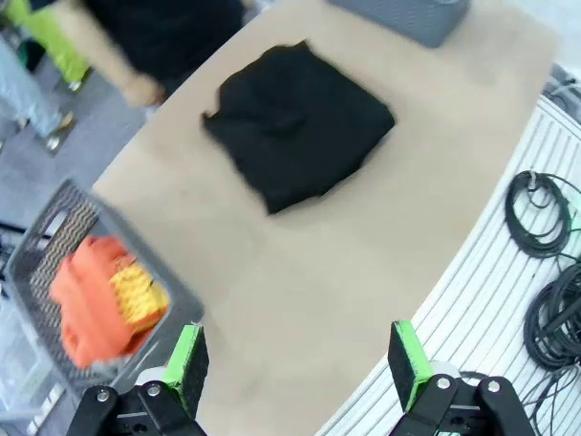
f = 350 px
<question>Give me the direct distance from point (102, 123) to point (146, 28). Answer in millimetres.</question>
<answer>1450 mm.</answer>
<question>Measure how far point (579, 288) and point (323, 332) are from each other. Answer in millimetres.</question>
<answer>544 mm.</answer>
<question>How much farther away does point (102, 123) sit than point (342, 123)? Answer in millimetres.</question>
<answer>1355 mm.</answer>
